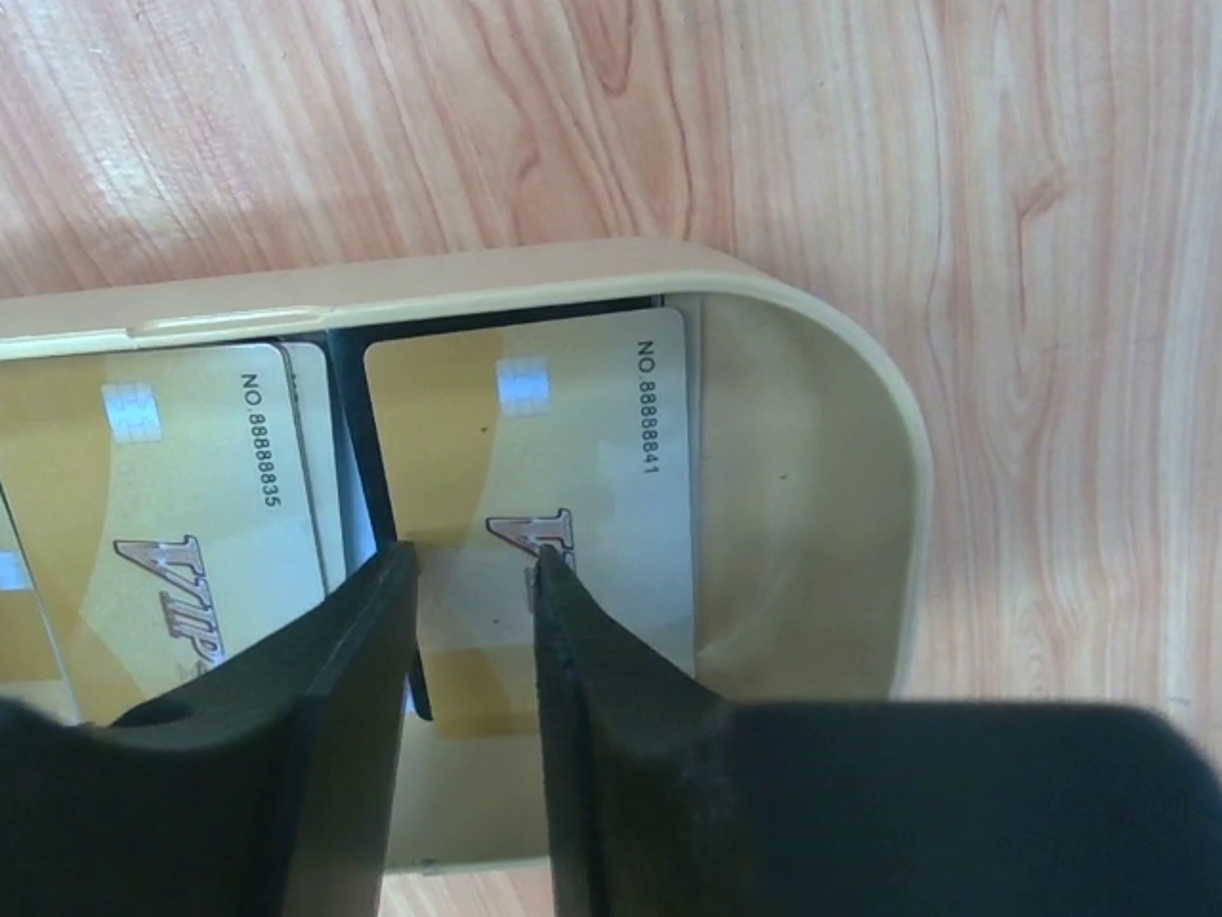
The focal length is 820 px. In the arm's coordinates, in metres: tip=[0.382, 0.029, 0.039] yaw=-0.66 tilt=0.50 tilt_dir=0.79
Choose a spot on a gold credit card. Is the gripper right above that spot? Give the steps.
Gold credit card: at (527, 411)
Where the gripper would land: (468, 561)
Offset right in the image: about 0.010 m
Offset up in the image: about 0.029 m
Image right, in the arm's axes = (cos(yaw), sin(yaw)) = (cos(-0.66), sin(-0.66)) = (0.790, -0.613)
Image up, in the arm's axes = (-sin(yaw), cos(yaw)) = (0.613, 0.790)
Move = offset right * image right + offset up * image up = 0.010 * (0.790, -0.613) + 0.029 * (0.613, 0.790) = (0.026, 0.017) m
New position = tip + move = (0.382, 0.029) + (0.026, 0.017) = (0.408, 0.046) m
Length of the move = sqrt(0.026^2 + 0.017^2) = 0.031 m
Lined up (within 0.02 m)? 0.031 >= 0.02, so no
